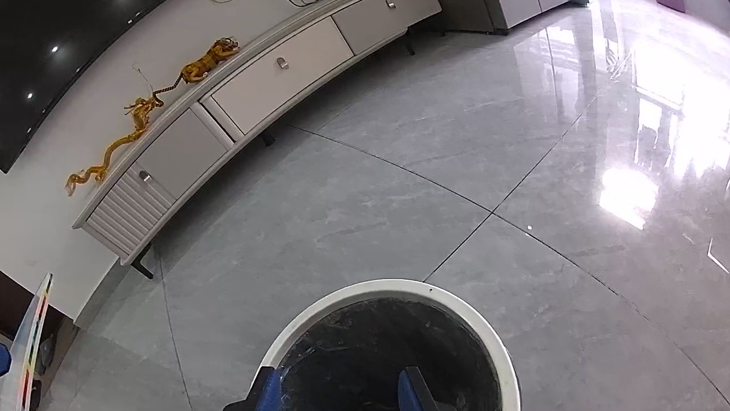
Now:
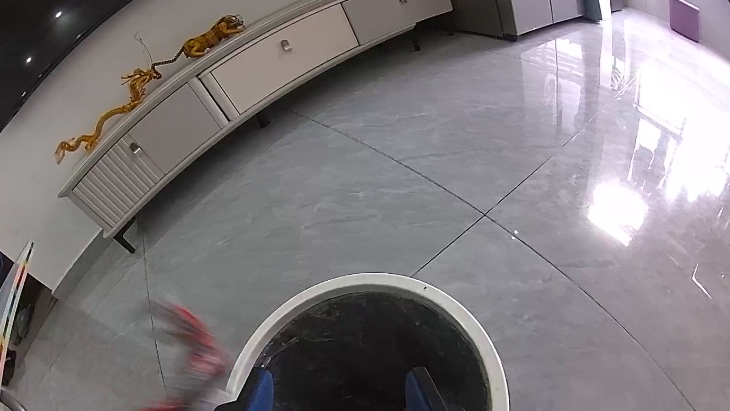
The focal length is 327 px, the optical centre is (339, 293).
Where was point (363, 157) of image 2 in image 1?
[369, 166]
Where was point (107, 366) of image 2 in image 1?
[132, 389]
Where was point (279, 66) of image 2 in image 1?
[278, 83]
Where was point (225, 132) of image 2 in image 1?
[232, 153]
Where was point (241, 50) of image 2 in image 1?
[238, 71]
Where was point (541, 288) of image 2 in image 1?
[553, 280]
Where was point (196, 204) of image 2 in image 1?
[209, 226]
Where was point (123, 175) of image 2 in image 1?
[135, 203]
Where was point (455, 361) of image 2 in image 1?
[467, 359]
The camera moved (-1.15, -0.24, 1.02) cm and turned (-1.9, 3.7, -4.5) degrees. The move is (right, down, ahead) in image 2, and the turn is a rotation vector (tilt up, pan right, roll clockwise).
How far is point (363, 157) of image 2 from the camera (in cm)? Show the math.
Same point in image 1: (369, 166)
Lens distortion: too large to triangulate
Depth by eye ≈ 84.7 cm
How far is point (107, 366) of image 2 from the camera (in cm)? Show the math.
Same point in image 1: (132, 389)
Lens distortion: too large to triangulate
Depth by eye ≈ 84.0 cm
